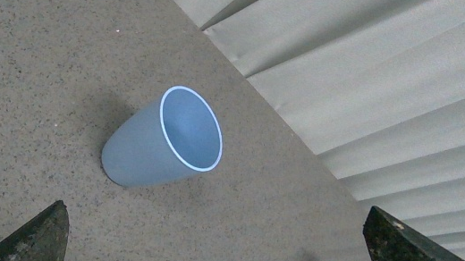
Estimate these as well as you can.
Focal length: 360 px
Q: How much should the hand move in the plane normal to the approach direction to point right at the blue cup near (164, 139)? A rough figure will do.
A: Go 2 centimeters left and 7 centimeters down.
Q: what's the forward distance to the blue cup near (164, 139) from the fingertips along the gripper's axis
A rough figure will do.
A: 17 centimeters.
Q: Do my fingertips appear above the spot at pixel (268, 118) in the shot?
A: No.
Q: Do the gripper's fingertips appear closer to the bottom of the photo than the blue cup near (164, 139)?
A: Yes.
